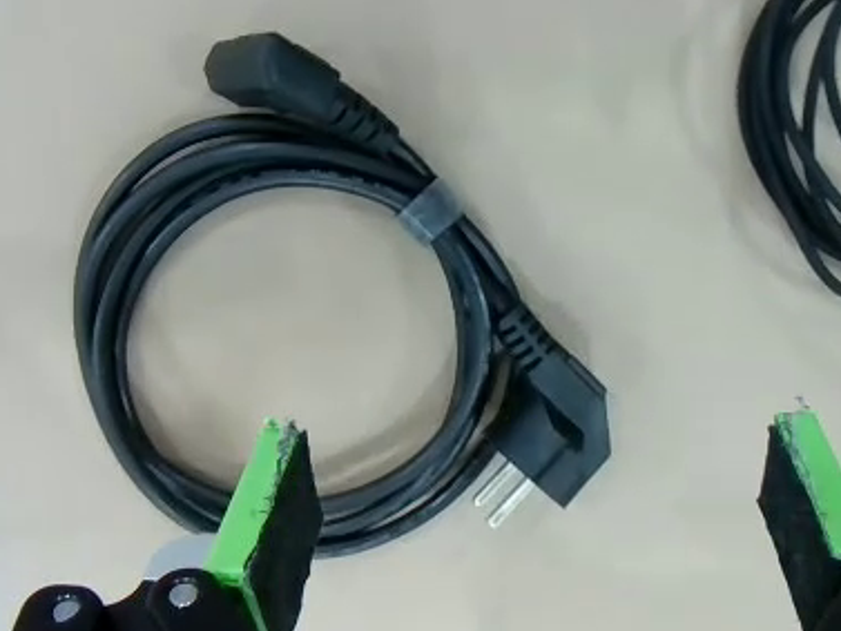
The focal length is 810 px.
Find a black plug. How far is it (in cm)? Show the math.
Pixel: (262, 70)
Endpoints: (297, 116), (316, 56)
Span in the image = sqrt((316 - 297)**2 + (116 - 56)**2) = 63 px
True span ~ 1.7 cm
Depth = focal length * true span / span in the image = 810 * 1.7 / 63 = 21.9 cm
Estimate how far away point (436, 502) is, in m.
0.26
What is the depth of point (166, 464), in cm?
25.0
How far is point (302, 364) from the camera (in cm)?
25.5
